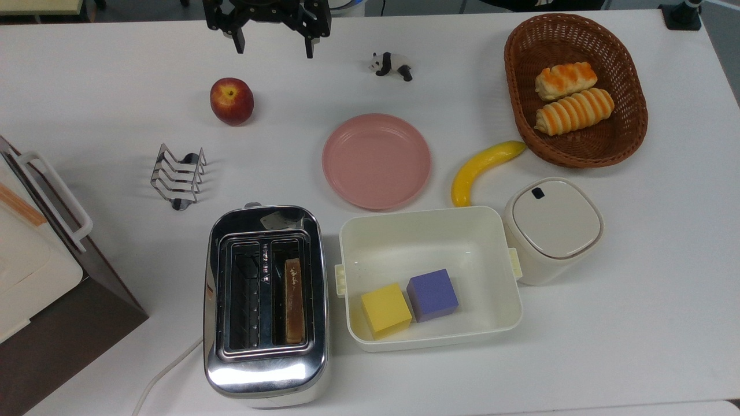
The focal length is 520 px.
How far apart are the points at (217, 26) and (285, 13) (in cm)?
9.5
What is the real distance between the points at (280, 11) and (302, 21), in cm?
3.4
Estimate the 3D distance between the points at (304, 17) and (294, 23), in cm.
2.9
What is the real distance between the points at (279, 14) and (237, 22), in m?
0.059
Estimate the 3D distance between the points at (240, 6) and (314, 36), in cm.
9.6
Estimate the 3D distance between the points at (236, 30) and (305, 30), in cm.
9.3
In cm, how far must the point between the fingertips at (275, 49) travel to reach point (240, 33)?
4.9
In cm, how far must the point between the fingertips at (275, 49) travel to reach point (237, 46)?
5.0
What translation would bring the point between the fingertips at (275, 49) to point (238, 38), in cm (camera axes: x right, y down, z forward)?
-4.3, -0.7, -2.6
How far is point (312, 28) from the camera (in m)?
0.644
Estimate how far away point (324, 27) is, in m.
0.630
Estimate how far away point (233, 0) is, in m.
0.604
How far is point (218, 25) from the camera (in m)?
0.641
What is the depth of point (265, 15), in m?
0.620
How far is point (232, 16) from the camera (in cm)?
65.2
